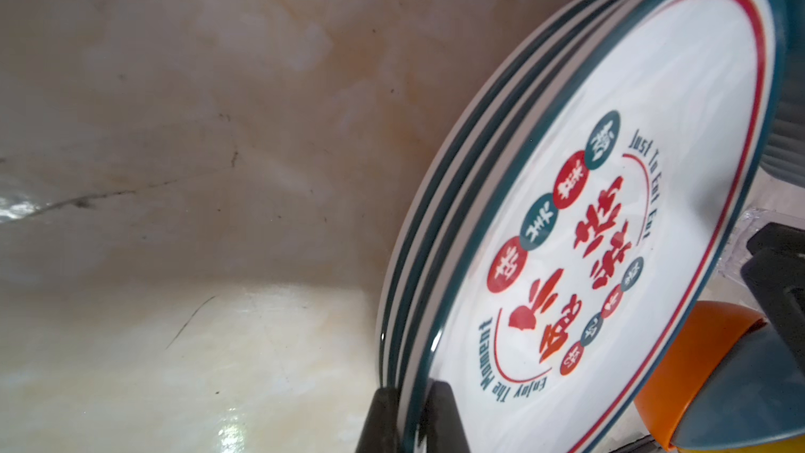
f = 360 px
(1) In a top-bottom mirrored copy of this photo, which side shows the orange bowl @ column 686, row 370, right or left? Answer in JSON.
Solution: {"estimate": "right"}
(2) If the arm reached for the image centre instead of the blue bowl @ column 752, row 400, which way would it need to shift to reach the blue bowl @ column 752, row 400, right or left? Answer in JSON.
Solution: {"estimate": "right"}
